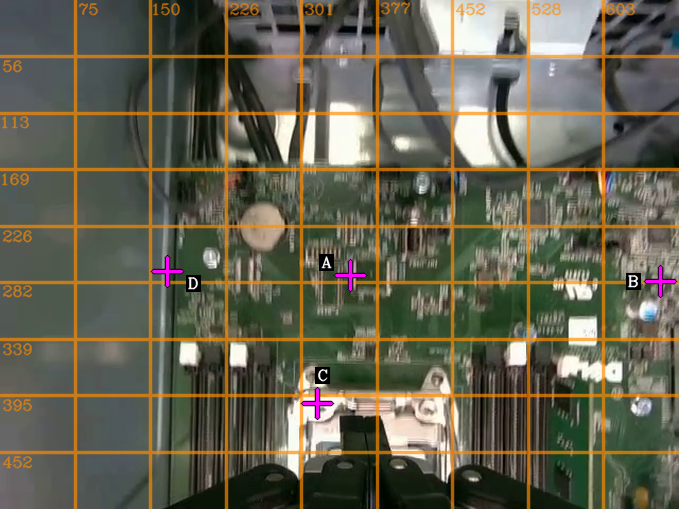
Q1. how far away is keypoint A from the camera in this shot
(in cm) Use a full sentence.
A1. Seen from the camera, keypoint A lies at a depth of 19.0 centimeters.

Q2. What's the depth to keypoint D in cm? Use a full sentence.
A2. The depth of keypoint D is 18.4 centimeters.

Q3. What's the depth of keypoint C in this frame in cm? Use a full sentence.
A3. Keypoint C appears at a camera distance of 18.3 centimeters.

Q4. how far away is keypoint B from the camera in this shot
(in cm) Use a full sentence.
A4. Relative to the camera, keypoint B sits at a depth of 19.0 centimeters.

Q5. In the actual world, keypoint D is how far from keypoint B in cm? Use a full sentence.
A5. The actual distance between keypoint D and keypoint B is close to 22.2 centimeters.

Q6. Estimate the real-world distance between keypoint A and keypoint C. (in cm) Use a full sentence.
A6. Measured point to point, keypoint A and keypoint C are 5.8 centimeters apart.

